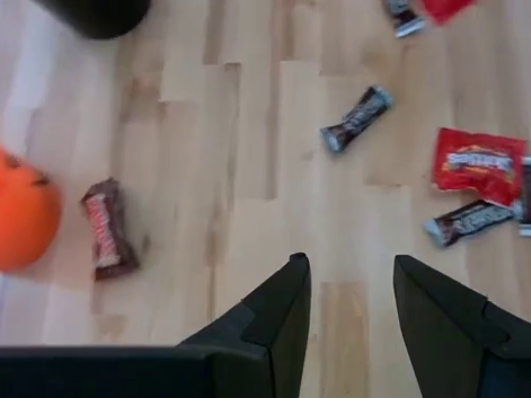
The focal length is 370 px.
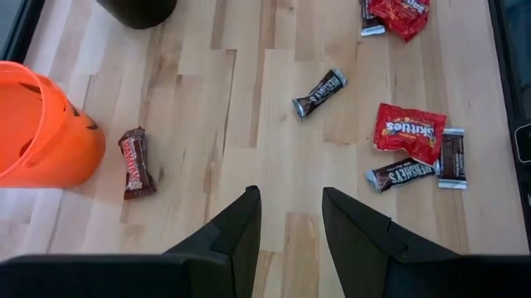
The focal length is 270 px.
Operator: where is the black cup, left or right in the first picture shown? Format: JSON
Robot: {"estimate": "left"}
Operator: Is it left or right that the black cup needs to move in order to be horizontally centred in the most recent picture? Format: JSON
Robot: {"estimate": "right"}
